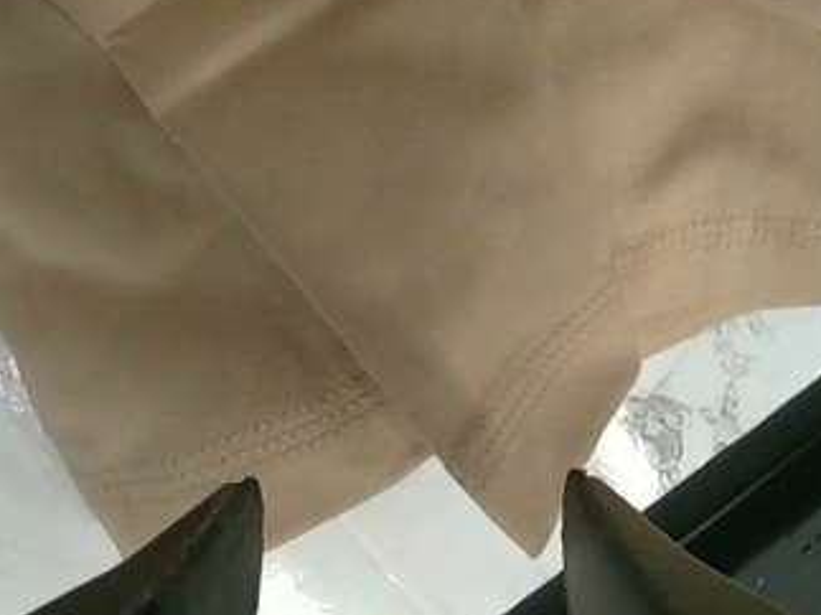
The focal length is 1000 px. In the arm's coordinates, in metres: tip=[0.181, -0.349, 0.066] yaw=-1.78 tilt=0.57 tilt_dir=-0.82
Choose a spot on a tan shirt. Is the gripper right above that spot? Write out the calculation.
Tan shirt: at (349, 105)
Going straight down, the gripper lands at: (358, 427)
Gap right in the image ≈ 0.001 m
Gap up in the image ≈ 0.053 m
Image right, in the arm's axes = (cos(yaw), sin(yaw)) = (cos(-1.78), sin(-1.78)) = (-0.208, -0.978)
Image up, in the arm's axes = (-sin(yaw), cos(yaw)) = (0.978, -0.208)
Move = gap right × image right + gap up × image up = 0.001 × (-0.208, -0.978) + 0.053 × (0.978, -0.208) = (0.052, -0.012) m
Goal = tip + move = (0.181, -0.349) + (0.052, -0.012) = (0.233, -0.361) m
Distance to move = √(0.052² + (-0.012)²) = 0.053 m
Lined up (within 0.02 m)? 0.053 ≥ 0.02, so no
